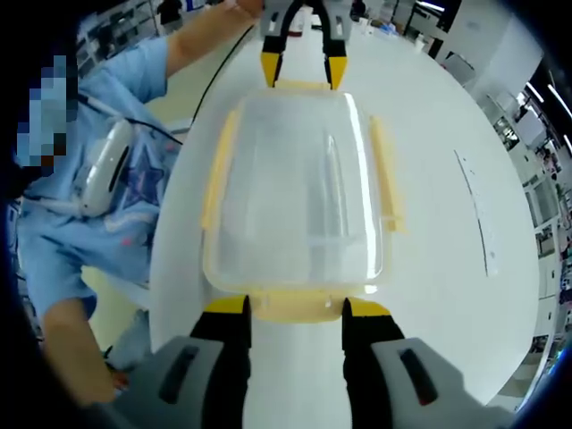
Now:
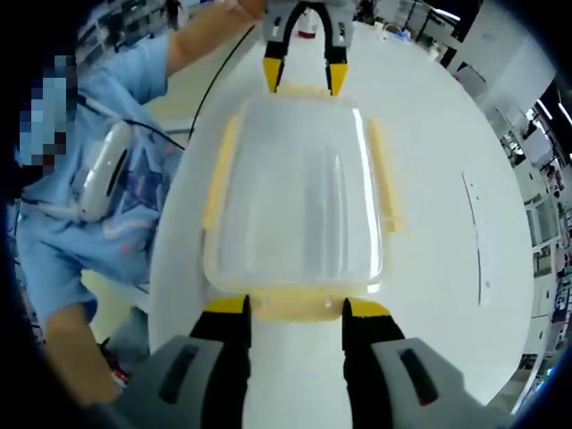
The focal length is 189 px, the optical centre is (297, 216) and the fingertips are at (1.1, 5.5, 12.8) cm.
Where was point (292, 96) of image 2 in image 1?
[291, 90]
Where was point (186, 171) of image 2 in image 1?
[183, 168]
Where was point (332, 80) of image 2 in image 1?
[331, 74]
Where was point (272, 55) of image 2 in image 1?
[270, 50]
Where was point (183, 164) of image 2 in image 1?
[180, 162]
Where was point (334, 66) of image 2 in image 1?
[334, 59]
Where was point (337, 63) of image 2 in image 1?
[336, 57]
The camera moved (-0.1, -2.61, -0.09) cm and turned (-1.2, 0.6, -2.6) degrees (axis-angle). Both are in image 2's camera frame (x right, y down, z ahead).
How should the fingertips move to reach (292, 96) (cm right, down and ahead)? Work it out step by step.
In image 1: (291, 90)
Lens distortion: too large to triangulate
Estimated depth ≈ 18.9 cm
Right of the camera ≈ -0.5 cm
Down from the camera ≈ -14.1 cm
From the fingertips = (right, down, depth) - fingertips = (-0.5, -14.1, 18.9) - (1.1, 5.5, 12.8) = (-1.6, -19.6, 6.1) cm
Between the fingers? no
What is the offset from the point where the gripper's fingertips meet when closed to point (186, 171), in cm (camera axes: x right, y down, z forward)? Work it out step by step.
In image 1: (183, 168)
Lens distortion: too large to triangulate
Estimated depth ≈ 23.7 cm
Right of the camera ≈ -16.3 cm
Down from the camera ≈ -6.6 cm
From the fingertips = (right, down, depth) - fingertips = (-16.3, -6.6, 23.7) - (1.1, 5.5, 12.8) = (-17.4, -12.1, 10.9) cm
Between the fingers? no
